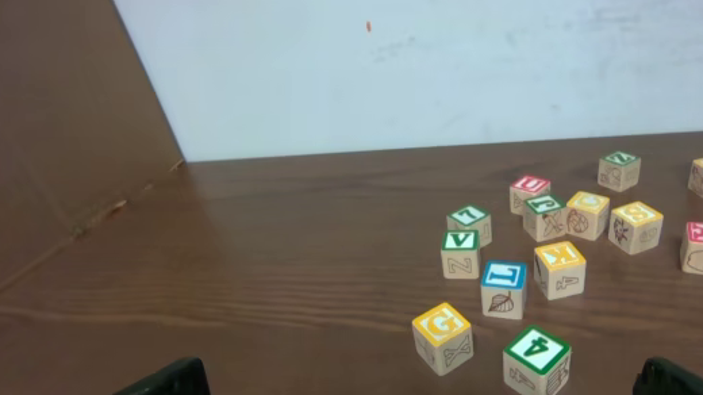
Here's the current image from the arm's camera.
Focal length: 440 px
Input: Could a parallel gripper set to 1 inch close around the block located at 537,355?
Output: no
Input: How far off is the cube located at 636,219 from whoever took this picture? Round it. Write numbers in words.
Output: fourteen inches
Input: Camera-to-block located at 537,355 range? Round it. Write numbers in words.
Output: ten inches
